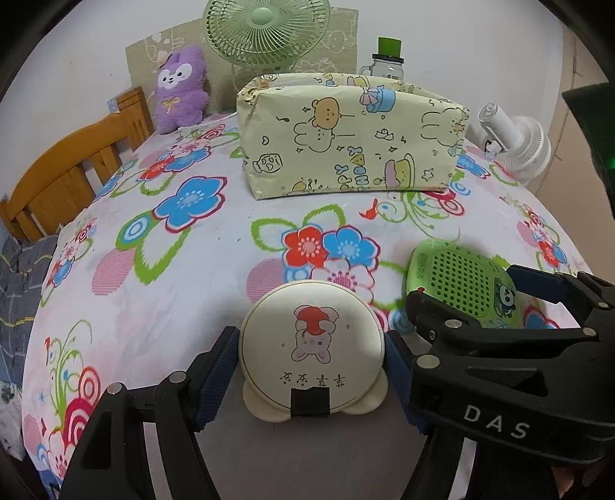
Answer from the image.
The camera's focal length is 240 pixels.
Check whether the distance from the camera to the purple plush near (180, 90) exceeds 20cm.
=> yes
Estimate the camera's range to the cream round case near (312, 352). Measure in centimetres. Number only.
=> 10.8
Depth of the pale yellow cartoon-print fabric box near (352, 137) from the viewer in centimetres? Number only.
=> 15.6
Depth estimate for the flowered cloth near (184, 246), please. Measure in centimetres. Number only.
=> 17.2
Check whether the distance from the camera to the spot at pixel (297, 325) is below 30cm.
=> yes
